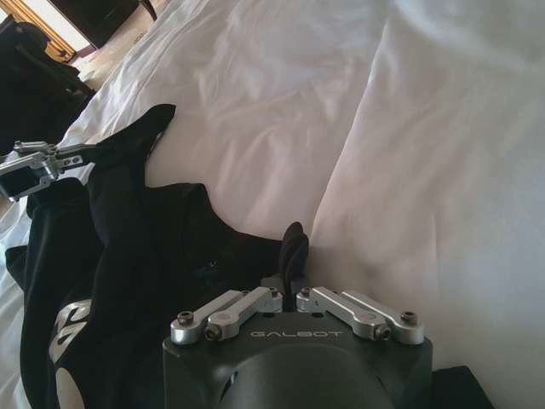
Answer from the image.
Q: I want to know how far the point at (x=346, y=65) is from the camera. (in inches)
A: 13.5 in
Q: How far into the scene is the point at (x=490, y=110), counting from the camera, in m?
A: 0.224 m
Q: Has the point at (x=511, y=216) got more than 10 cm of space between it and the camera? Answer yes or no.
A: yes
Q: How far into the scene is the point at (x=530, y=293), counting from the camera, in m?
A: 0.153 m
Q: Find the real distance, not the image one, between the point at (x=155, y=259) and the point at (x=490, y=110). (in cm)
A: 27.8 cm
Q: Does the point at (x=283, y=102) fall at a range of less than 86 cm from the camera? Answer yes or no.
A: yes
